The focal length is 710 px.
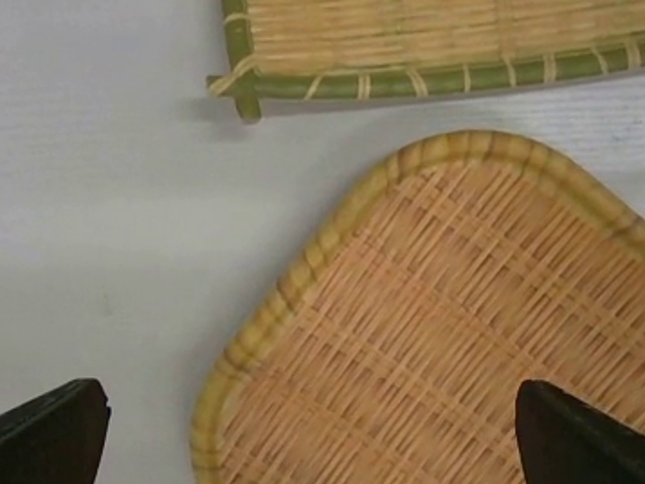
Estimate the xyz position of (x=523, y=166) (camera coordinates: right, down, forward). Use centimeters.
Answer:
(7.3, -2.7, 25.8)

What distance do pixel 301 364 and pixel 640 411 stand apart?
13.5cm

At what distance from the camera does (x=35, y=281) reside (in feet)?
0.982

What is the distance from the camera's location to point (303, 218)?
287 millimetres

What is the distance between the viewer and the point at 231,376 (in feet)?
0.882

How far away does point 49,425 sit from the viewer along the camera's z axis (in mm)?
118

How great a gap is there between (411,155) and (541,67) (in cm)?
6.0

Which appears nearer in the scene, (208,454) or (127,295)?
(208,454)

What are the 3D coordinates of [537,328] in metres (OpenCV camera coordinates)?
(0.085, 0.034, 0.272)

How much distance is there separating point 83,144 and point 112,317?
0.235ft

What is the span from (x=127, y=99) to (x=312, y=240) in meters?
0.098

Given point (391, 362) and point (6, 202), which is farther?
point (6, 202)

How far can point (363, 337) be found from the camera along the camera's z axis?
275mm

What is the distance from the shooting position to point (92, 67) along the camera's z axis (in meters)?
0.293

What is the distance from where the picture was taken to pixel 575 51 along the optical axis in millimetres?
265

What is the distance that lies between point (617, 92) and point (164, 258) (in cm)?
19.1

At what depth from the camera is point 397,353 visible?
10.90 inches

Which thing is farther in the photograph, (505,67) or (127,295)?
(127,295)

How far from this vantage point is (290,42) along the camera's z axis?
0.879 feet

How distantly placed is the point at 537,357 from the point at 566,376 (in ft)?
0.047

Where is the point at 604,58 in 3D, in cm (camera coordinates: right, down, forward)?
(10.3, -6.7, 26.1)
